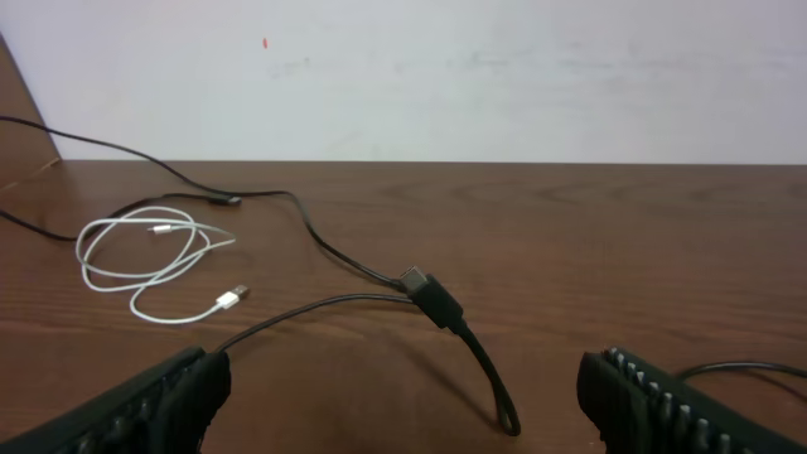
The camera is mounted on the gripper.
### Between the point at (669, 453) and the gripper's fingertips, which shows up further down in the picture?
The point at (669, 453) is further down in the picture.

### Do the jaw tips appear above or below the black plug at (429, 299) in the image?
In the image, the jaw tips are below the black plug at (429, 299).

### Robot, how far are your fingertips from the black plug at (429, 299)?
I estimate 5.7 cm.

